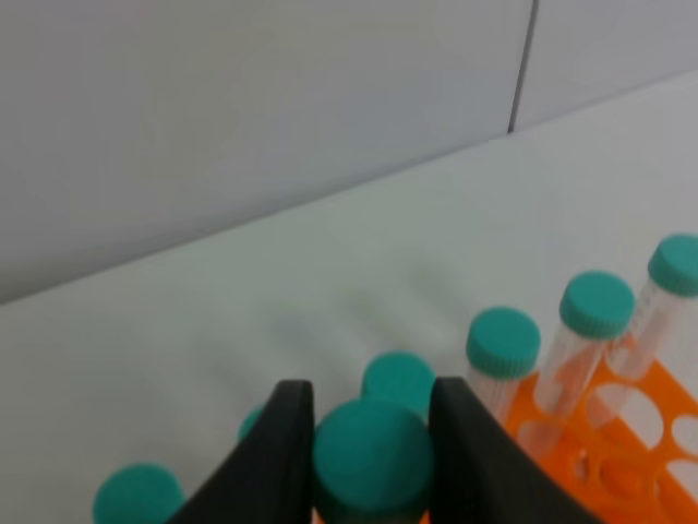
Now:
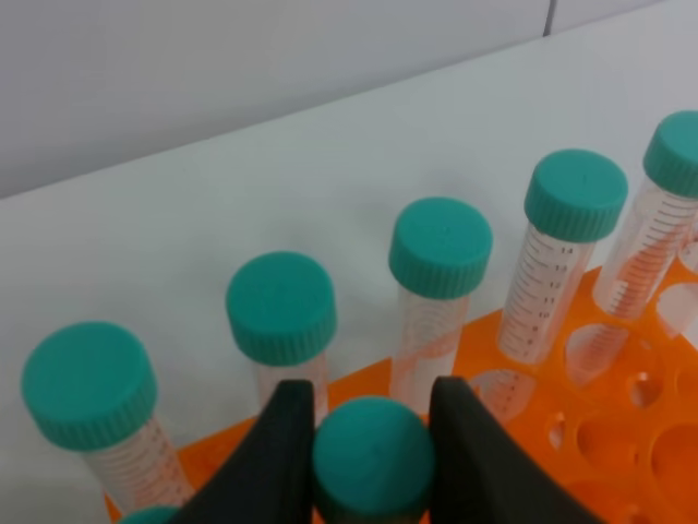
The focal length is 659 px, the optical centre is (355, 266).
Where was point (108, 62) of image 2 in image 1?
[130, 181]
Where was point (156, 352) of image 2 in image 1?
[173, 437]
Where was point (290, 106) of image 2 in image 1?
[286, 202]
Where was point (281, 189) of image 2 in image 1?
[279, 282]
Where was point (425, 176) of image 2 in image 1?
[404, 267]
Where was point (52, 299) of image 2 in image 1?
[83, 390]
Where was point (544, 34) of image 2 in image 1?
[508, 131]
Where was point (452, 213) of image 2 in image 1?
[409, 366]
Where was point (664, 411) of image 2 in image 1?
[591, 494]
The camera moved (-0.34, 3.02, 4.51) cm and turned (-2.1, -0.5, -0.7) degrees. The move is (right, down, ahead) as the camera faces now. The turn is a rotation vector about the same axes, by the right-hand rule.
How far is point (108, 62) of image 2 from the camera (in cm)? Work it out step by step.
In image 1: (130, 181)
Lens distortion: small
Without the rotation = (130, 181) rotated by (2.1, 0.5, 0.7) degrees = (136, 154)
Disparity in y = 154 - 62 = 92 px
Pixels from centre = 154 - 266 = -112 px
Depth = (focal length · move down - pixels from centre · move ahead) / disparity = (659 · 3.02 - (-112) · 4.51) / 92 = (1990.18 - (-505.12)) / 92 = 2495.3 / 92 = 27.1 cm
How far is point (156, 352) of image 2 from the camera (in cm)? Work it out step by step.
In image 1: (173, 437)
Lens distortion: small
Without the rotation = (173, 437) rotated by (2.1, 0.5, 0.7) degrees = (179, 409)
Disparity in y = 409 - 352 = 57 px
Pixels from centre = 409 - 266 = 143 px
Depth = (focal length · move down - pixels from centre · move ahead) / disparity = (659 · 3.02 - 143 · 4.51) / 57 = (1990.18 - 644.93) / 57 = 1345.25 / 57 = 23.6 cm
